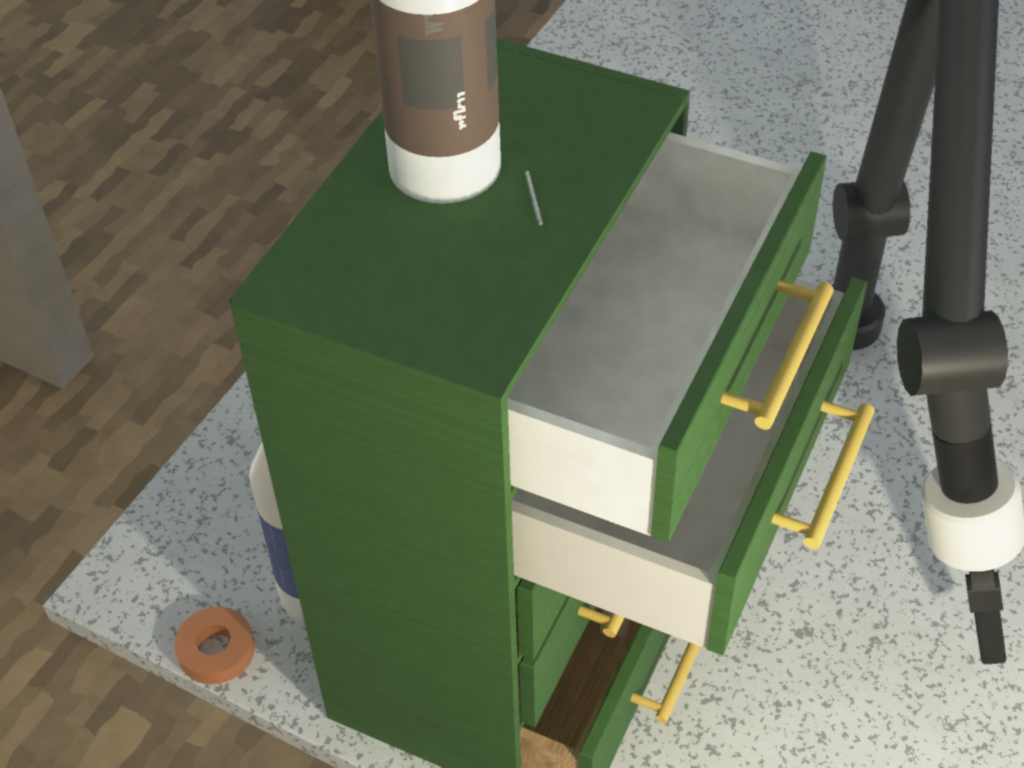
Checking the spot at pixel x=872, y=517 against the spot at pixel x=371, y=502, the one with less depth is the spot at pixel x=371, y=502.
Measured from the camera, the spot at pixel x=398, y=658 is 120cm away.
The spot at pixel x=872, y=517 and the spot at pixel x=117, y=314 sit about 161cm from each other.
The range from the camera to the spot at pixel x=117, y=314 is 268cm.
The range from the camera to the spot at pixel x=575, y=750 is 124cm.
